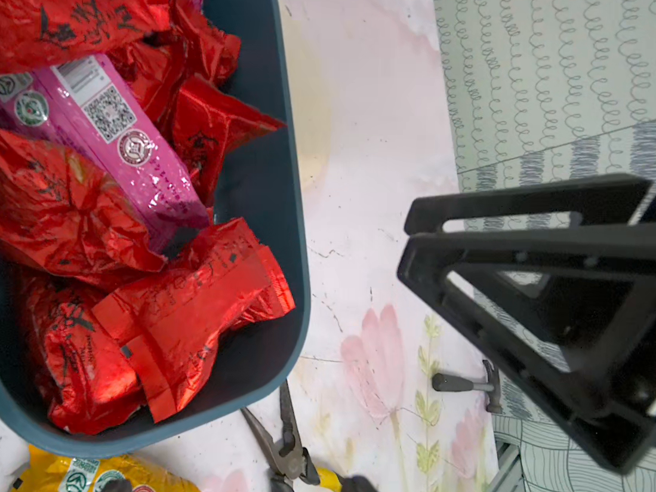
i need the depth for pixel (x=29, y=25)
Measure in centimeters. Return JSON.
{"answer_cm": 12.6}

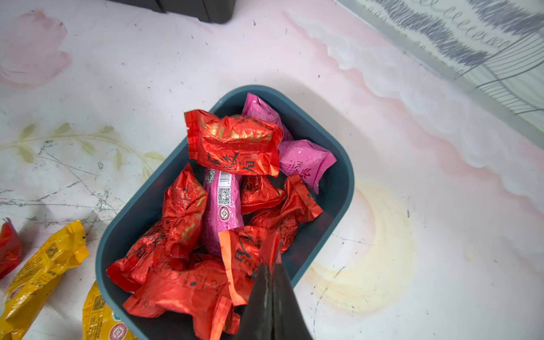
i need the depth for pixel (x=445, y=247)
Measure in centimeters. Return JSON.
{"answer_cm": 25.8}

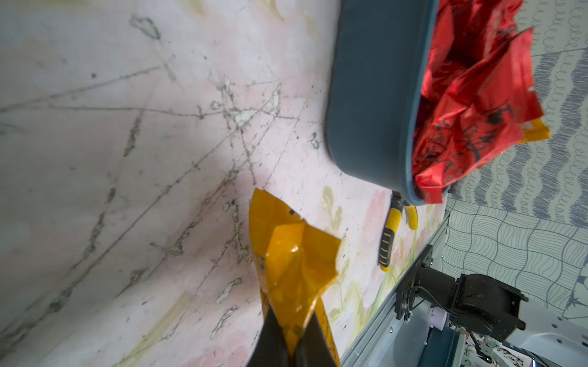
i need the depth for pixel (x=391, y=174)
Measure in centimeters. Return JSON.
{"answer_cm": 12.1}

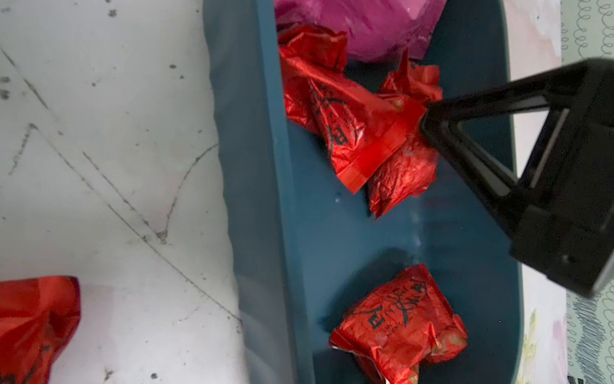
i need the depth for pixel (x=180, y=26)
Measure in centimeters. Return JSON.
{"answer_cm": 15.6}

